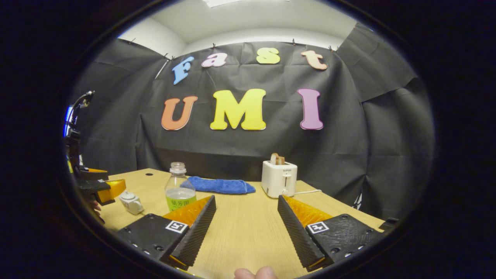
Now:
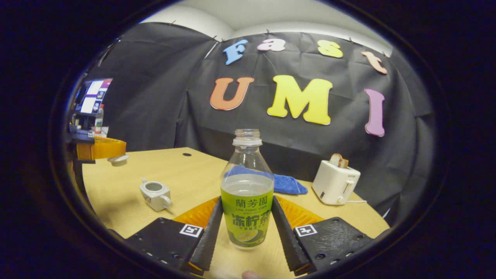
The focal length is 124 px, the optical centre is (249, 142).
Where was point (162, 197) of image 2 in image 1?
[135, 202]
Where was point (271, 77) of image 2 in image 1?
[211, 93]
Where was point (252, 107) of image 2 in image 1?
[197, 123]
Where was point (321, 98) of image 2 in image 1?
[256, 106]
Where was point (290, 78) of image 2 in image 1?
[228, 92]
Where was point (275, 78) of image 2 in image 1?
[215, 94]
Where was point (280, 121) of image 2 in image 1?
[222, 133]
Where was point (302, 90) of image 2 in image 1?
[238, 102]
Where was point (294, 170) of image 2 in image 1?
[243, 174]
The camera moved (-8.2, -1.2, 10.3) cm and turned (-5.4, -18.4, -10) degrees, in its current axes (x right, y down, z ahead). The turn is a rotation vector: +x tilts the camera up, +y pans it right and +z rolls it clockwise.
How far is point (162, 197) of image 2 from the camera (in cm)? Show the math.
Same point in image 1: (135, 202)
Lens distortion: too large to triangulate
Depth by eye ≈ 19.9 cm
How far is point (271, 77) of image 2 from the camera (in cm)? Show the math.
Same point in image 1: (211, 93)
Lens distortion: too large to triangulate
Depth by eye ≈ 72.3 cm
